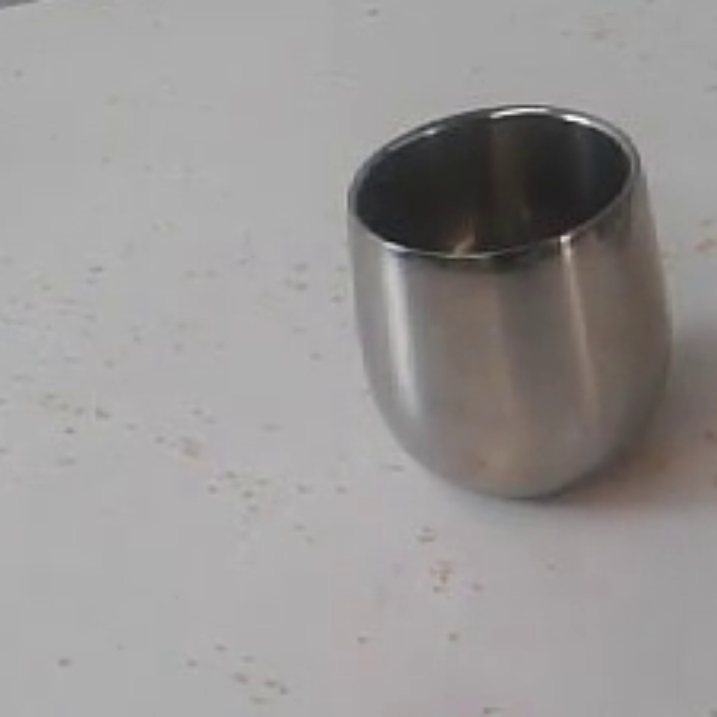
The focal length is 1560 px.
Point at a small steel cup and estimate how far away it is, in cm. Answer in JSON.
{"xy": [508, 387], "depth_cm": 34.2}
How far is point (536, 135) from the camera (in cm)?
37.6
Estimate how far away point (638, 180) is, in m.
0.34
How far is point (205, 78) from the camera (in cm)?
59.6
